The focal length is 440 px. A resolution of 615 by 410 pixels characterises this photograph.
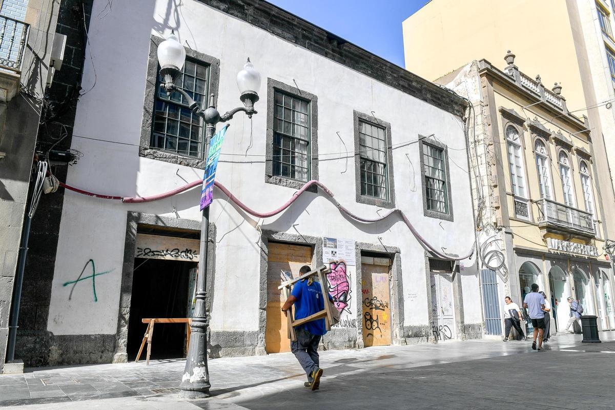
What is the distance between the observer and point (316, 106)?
1228 cm

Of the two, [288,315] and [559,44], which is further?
[559,44]

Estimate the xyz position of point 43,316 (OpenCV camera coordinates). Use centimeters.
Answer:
(-443, 187, 748)

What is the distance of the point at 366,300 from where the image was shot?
1238 centimetres

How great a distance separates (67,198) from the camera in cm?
811

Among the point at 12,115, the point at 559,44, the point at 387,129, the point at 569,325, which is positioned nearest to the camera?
the point at 12,115

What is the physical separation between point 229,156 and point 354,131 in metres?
4.35

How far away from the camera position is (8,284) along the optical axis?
6.75 m

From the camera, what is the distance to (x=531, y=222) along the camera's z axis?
17.2 meters

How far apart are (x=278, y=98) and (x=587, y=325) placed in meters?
11.5

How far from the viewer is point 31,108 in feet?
24.0

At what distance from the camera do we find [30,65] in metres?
7.30

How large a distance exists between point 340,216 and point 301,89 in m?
3.60

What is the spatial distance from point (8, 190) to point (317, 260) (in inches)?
266

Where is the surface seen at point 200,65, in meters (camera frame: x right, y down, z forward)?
(-2.49, -3.23, 10.32)

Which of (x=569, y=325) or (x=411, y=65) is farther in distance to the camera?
(x=411, y=65)

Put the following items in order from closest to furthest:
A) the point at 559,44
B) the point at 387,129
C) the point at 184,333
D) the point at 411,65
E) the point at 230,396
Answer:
the point at 230,396 → the point at 184,333 → the point at 387,129 → the point at 559,44 → the point at 411,65

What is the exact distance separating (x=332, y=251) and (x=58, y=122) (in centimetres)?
686

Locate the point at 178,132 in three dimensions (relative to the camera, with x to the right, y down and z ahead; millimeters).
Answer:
(-2840, -1592, 9766)

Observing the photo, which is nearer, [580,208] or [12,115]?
[12,115]

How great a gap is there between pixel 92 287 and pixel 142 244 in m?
1.30

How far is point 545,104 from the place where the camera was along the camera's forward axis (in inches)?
782

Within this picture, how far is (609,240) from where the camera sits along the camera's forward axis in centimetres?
2142
